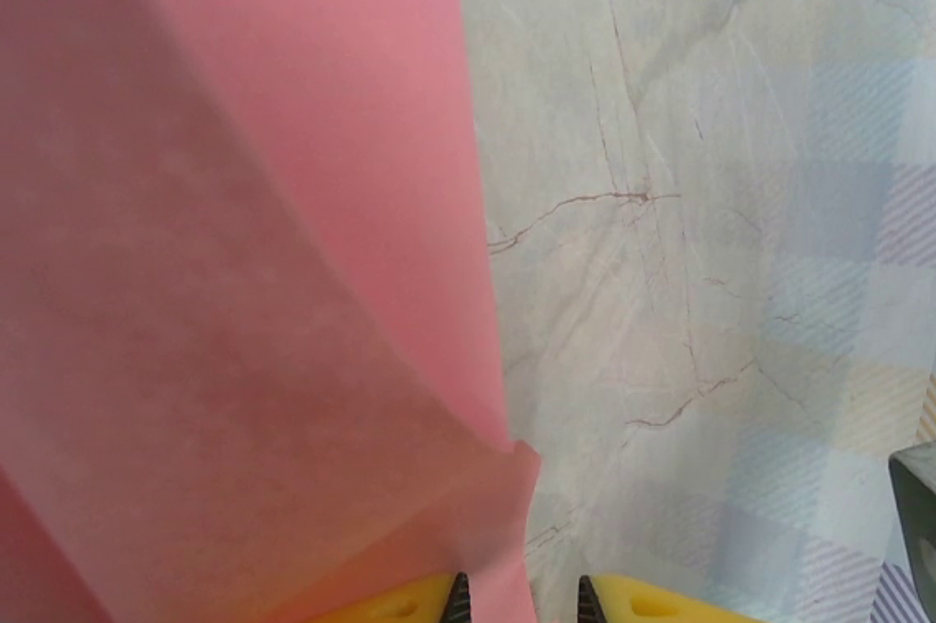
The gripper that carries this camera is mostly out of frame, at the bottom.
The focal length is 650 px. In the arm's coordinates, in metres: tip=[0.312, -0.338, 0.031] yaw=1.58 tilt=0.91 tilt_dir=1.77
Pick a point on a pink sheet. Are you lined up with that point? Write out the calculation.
Pink sheet: pixel (254, 434)
Going straight down, the gripper lands at: (462, 578)
Error right in the image: about -0.030 m
Error up in the image: about 0.034 m
Image right, in the arm's axes = (cos(yaw), sin(yaw)) = (cos(1.58), sin(1.58)) = (-0.009, 1.000)
Image up, in the arm's axes = (-sin(yaw), cos(yaw)) = (-1.000, -0.009)
Move = error right * image right + error up * image up = -0.030 * (-0.009, 1.000) + 0.034 * (-1.000, -0.009) = (-0.034, -0.030) m
Target = tip + move = (0.312, -0.338) + (-0.034, -0.030) = (0.278, -0.368) m
Length of the move = sqrt((-0.034)^2 + (-0.030)^2) = 0.045 m
Lined up (within 0.02 m)? 0.045 >= 0.02, so no
